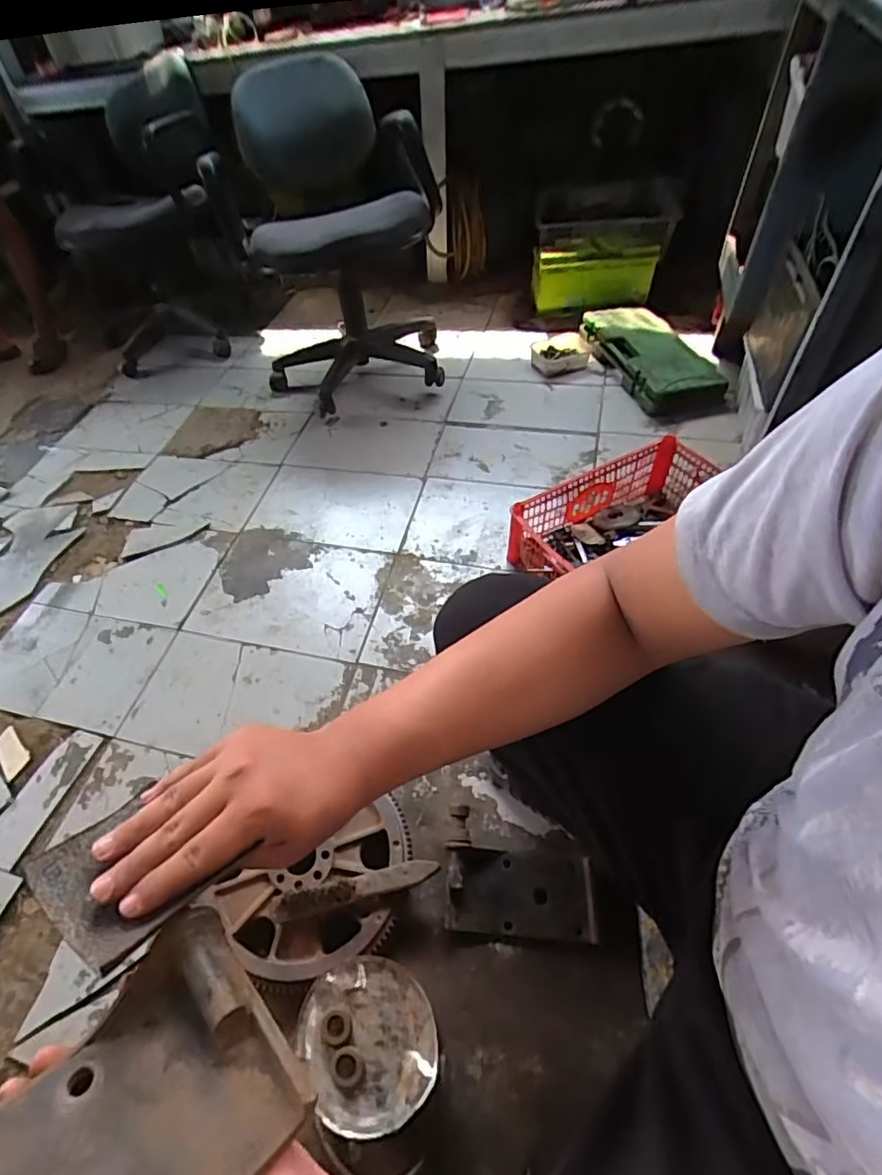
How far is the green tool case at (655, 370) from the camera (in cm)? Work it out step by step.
Edges: (587, 312), (706, 410)
Actual size: about 36.0 cm
Apparent size = sqrt((706 - 587)^2 + (410 - 312)^2) = 154 px
Focal length: about 570 px
Distance from the camera = focal length * actual size / apparent size = 570 * 36.0 / 154 = 133.2 cm
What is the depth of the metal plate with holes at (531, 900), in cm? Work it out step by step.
Edges: (446, 889), (595, 898)
Actual size: about 21.2 cm
Apparent size = sqrt((595 - 446)^2 + (898 - 889)^2) = 149 px
Distance from the camera = focal length * actual size / apparent size = 570 * 21.2 / 149 = 81.1 cm
